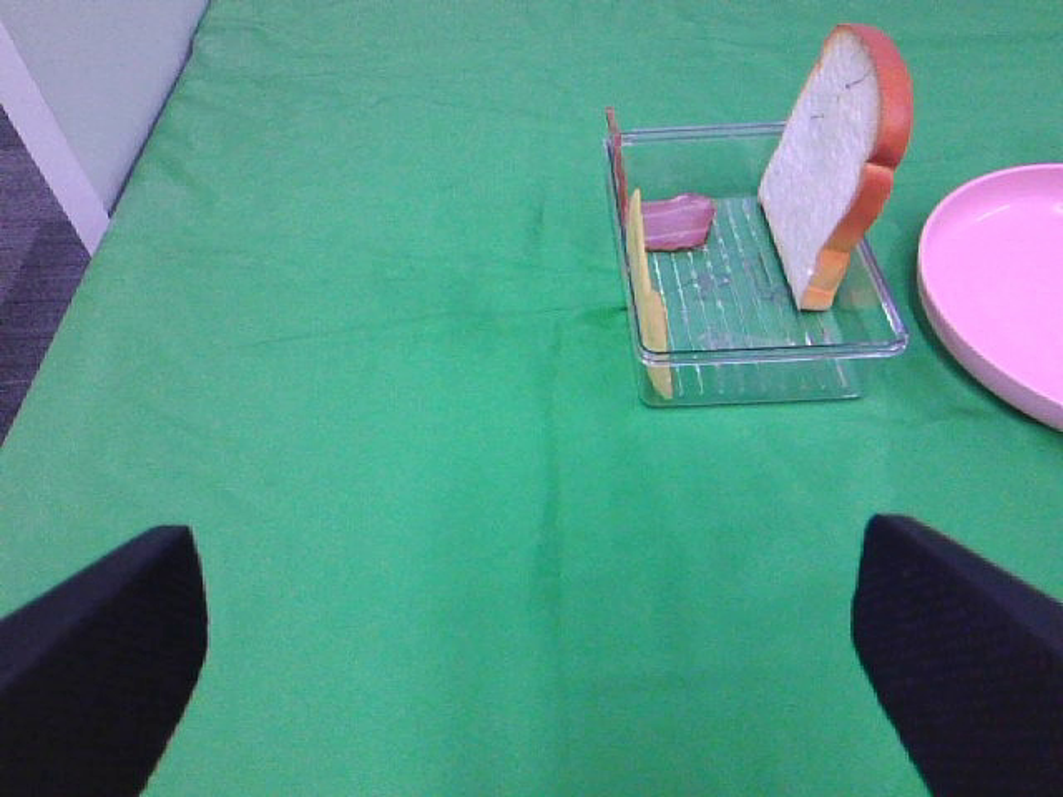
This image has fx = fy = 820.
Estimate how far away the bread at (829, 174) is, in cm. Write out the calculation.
Physical size ≈ 13.3 cm
Edge pixels: (784, 268), (893, 44)
Size in pixels = √((893 − 784)² + (268 − 44)²) = 249 px
Distance = focal length × physical size / size in pixels = 820 × 13.3 / 249 = 43.8 cm
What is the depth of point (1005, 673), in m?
0.09
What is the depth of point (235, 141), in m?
0.60
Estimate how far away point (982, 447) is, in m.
0.42
